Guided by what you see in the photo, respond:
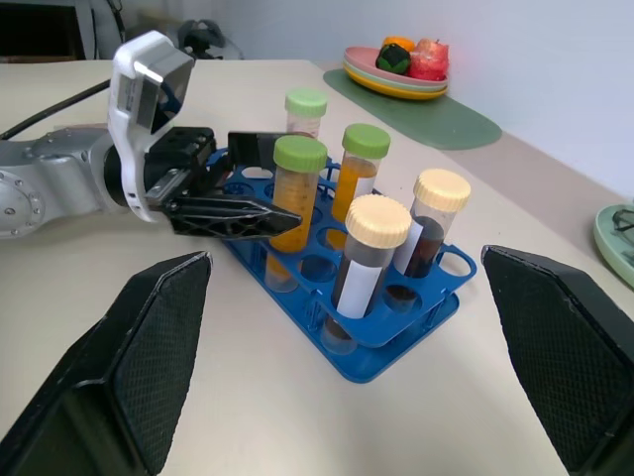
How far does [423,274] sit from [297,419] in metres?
0.131

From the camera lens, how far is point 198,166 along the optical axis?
271mm

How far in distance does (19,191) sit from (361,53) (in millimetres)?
673

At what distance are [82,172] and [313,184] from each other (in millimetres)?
156

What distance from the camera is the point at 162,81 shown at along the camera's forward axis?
0.203m

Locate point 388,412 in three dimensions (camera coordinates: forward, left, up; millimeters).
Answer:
(247, -50, -112)

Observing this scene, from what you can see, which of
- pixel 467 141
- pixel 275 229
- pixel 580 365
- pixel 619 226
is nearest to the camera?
pixel 580 365

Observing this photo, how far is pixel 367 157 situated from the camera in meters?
0.279

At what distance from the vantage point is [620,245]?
41.5cm

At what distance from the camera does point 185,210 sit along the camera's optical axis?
0.791ft

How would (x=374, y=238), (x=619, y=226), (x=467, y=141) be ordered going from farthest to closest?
(x=467, y=141), (x=619, y=226), (x=374, y=238)

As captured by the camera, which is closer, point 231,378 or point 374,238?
point 374,238

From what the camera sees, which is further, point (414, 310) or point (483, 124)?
point (483, 124)

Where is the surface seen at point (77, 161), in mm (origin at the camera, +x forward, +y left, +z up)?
(255, 154, 50)

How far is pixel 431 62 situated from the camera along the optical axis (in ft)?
2.266

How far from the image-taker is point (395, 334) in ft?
0.797

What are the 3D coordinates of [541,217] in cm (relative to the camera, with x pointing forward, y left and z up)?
(46.6, -28.0, 2.3)

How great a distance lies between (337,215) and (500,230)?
0.222 metres

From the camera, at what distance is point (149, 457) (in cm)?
6.5

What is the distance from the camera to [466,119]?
0.680 meters

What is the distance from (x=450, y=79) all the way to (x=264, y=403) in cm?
71.4

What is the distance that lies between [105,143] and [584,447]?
0.947ft

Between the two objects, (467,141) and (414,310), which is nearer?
(414,310)
